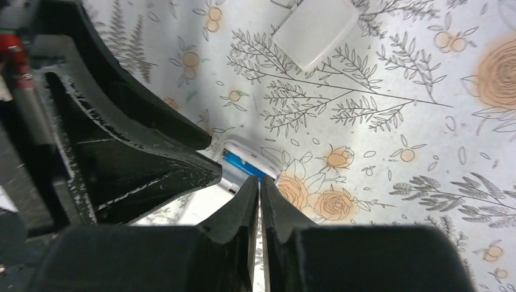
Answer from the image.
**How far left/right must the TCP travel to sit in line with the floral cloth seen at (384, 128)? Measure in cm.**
right 8.8

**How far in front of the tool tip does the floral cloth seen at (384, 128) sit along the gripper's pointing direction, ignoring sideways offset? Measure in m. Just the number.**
0.048

